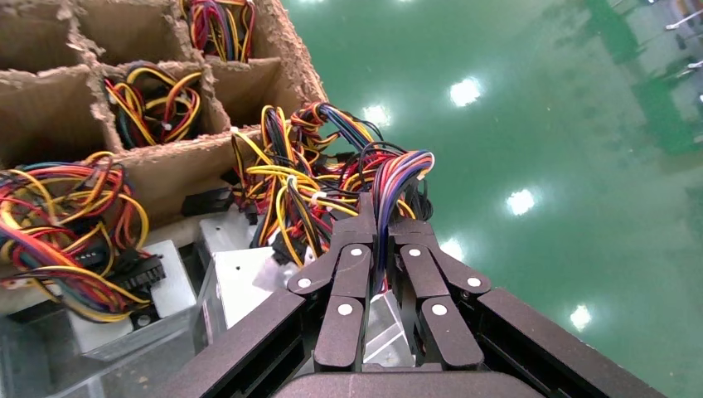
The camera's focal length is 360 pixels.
How far away from the viewer does the spot at [120, 323] sit? Answer in inches. No need to be exact. Say it as you would aloud.
=> eleven inches
How far off is the spot at [200, 206] from whoever took this picture? Answer in inches. No need to be exact. Say it as you would aloud.
=> thirteen inches
Measure the spot at [218, 97] to the spot at [196, 168], straight line. Answer in inches. No need to be exact. Say it as you would aloud.
=> five inches
Quick one: depth of the spot at [300, 279]? Answer in inches. No need to be exact. Say it as you would aloud.
=> four inches
Give me the depth of the spot at [143, 114]. Answer in inches. No need to be exact. Say it as you would aloud.
=> fourteen inches
